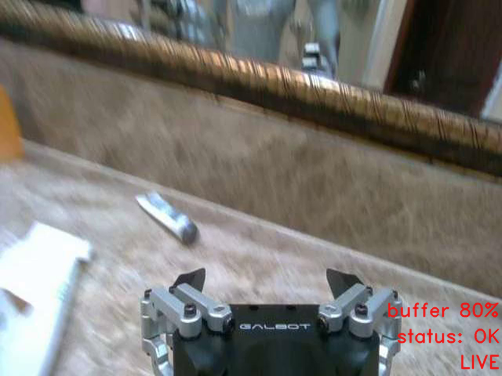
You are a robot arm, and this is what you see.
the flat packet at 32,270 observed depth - 9.5 inches.
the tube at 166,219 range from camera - 14.1 inches.
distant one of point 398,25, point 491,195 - Point 398,25.
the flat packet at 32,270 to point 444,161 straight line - 19.6 inches.
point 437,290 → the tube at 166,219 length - 15.7 inches.
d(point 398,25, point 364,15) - 33.8 inches.
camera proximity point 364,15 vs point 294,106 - Point 294,106.
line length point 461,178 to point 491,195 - 1.7 inches.
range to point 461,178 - 13.9 inches.
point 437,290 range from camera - 14.5 inches.
